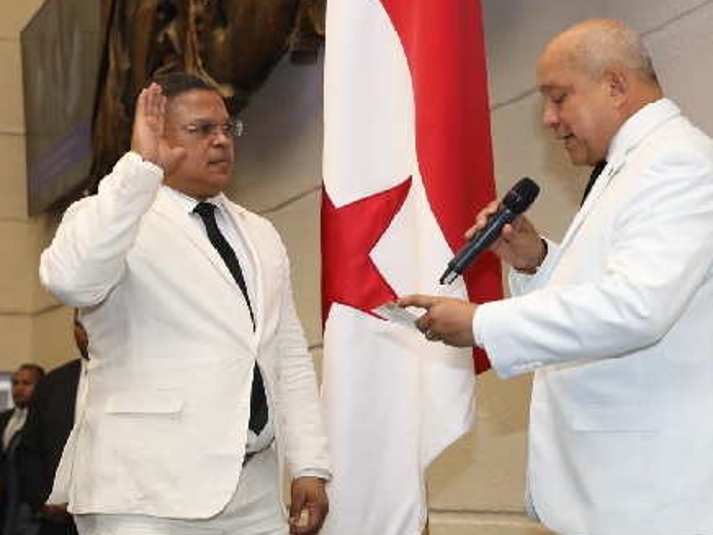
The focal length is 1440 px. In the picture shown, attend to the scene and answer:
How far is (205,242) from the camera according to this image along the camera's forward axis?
327cm

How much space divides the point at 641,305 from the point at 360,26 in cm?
140

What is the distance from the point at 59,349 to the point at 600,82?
7520 mm

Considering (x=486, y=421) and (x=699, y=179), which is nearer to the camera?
(x=699, y=179)

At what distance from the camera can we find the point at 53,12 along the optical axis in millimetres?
9413

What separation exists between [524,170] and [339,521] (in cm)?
143

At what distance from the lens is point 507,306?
8.27 feet

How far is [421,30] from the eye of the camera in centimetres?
349

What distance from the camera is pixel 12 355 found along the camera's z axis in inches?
413

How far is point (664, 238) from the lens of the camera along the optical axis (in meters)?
2.41

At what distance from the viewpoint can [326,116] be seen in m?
3.55

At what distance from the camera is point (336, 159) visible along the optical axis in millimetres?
3474

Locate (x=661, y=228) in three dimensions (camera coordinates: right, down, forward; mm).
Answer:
(515, -66, 2423)

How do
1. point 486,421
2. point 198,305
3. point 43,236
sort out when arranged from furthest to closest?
point 43,236 > point 486,421 > point 198,305

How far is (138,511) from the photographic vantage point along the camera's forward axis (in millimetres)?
3029

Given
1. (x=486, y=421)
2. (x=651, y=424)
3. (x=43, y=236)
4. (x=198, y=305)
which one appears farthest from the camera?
(x=43, y=236)

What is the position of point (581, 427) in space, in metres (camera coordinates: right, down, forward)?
(0.40, 0.28, 2.53)

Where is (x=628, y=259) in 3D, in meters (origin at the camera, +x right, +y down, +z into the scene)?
(0.46, -0.01, 2.42)

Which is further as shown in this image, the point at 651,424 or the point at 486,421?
the point at 486,421

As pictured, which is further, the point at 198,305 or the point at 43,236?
the point at 43,236

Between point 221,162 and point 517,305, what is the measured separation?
3.52 feet

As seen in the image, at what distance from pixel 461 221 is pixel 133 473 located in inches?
38.4

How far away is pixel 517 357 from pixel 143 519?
0.99 metres
